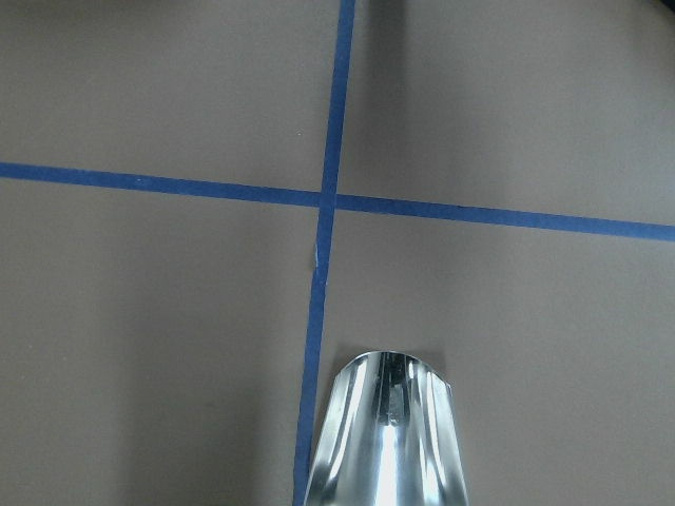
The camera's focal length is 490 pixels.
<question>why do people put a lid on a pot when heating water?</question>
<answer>it keeps the heat in so the water boils faster.</answer>
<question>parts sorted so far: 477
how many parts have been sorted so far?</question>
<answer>477 parts have been sorted so far.</answer>
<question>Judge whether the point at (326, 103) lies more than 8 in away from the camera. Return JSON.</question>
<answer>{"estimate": true}</answer>
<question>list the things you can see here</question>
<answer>a shiny metal object, a greyish surface and blue lines that cross.</answer>
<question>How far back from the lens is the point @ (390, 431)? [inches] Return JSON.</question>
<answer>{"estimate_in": 11.9}</answer>
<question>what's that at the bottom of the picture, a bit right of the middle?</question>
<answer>a shiny, rounded metal object</answer>
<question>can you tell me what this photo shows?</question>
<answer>a shiny silver metal piece pokes in from the bottom over a plain greyish surface crossed by two blue lines.</answer>
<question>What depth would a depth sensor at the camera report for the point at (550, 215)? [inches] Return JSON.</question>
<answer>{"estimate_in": 12.7}</answer>
